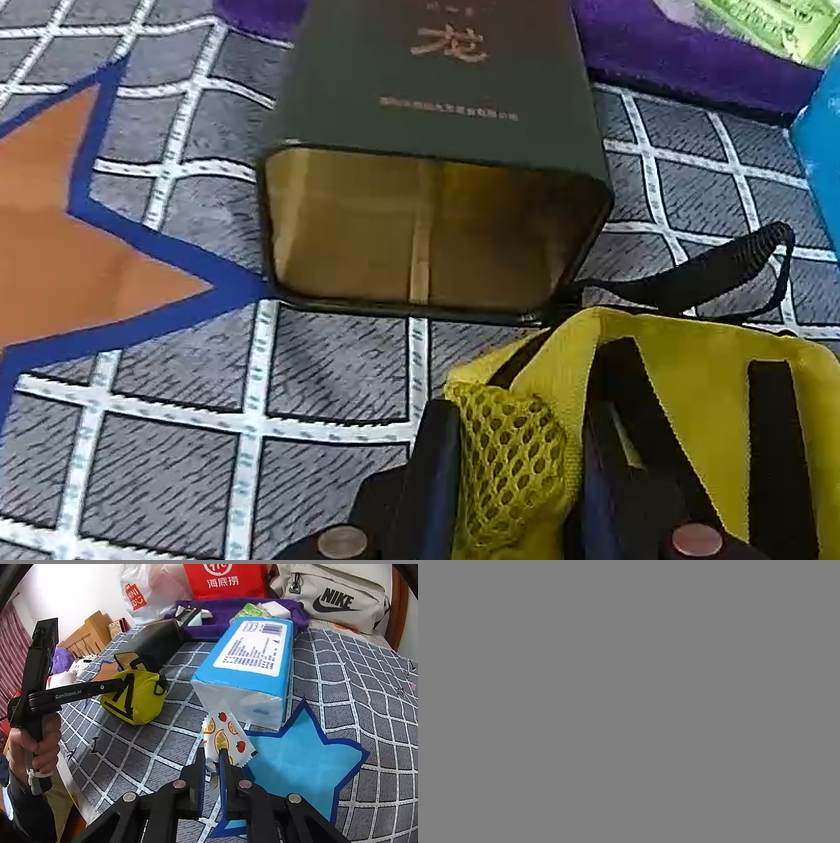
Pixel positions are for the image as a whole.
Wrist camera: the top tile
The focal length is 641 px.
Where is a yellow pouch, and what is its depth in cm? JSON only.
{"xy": [692, 432], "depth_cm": 13.7}
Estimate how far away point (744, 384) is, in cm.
14.4
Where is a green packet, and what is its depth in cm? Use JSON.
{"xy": [775, 6], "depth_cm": 28.4}
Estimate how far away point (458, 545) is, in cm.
10.3
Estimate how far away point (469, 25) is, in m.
0.158
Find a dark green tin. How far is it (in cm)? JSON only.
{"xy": [432, 99], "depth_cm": 13.8}
